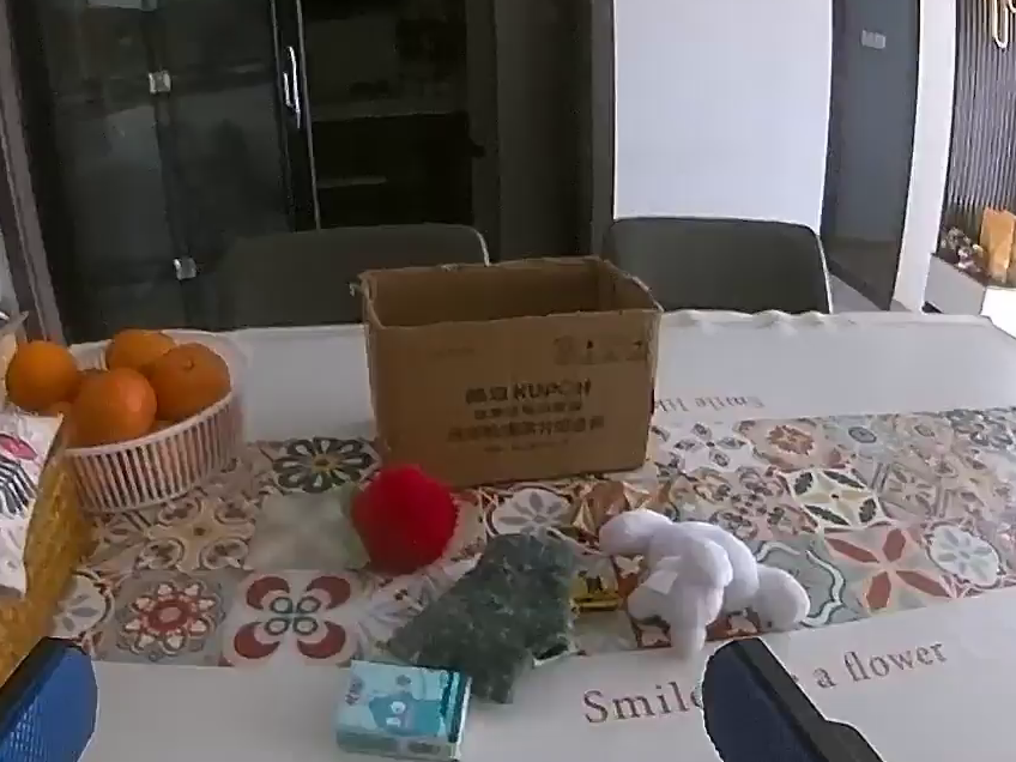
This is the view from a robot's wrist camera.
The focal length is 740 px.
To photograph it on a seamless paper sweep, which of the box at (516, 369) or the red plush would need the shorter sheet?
the red plush
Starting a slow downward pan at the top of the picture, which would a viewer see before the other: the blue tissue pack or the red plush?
the red plush
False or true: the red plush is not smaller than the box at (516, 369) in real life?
false
